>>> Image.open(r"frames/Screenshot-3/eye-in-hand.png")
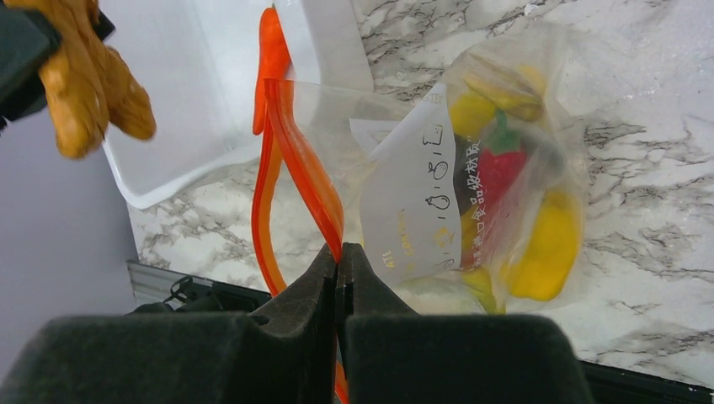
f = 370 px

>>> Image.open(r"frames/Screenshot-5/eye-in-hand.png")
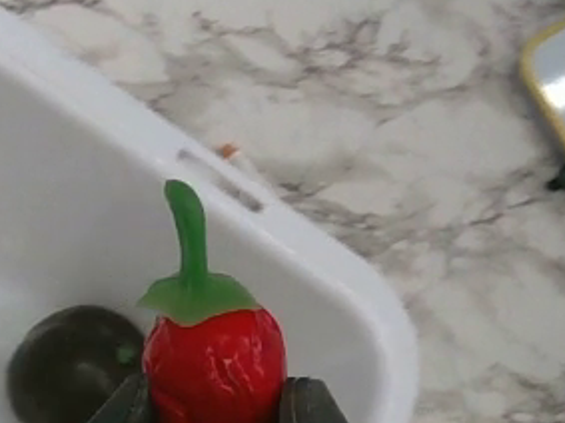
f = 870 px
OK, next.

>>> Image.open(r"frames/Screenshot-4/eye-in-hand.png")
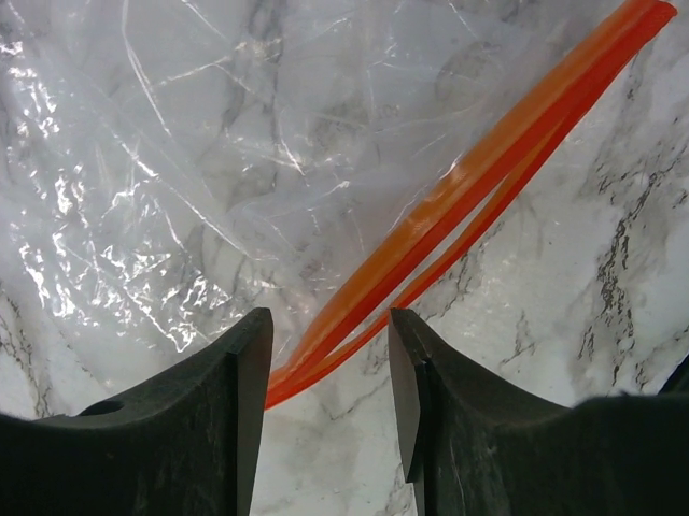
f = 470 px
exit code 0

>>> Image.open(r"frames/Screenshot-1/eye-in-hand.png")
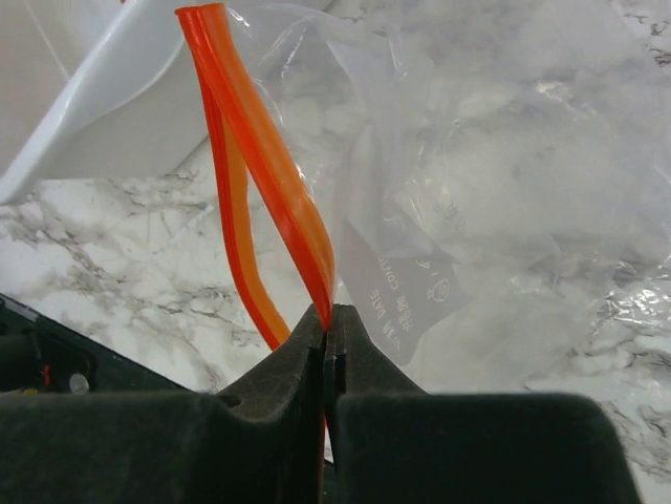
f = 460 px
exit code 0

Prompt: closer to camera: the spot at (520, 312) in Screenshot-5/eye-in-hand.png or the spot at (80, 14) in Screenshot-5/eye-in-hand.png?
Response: The spot at (80, 14) in Screenshot-5/eye-in-hand.png

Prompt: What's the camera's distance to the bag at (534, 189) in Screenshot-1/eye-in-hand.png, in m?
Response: Approx. 0.278 m

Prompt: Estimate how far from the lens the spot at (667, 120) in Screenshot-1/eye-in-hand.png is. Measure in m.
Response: Approx. 0.244 m

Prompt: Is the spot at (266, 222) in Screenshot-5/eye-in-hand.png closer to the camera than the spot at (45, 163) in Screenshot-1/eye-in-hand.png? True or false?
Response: False

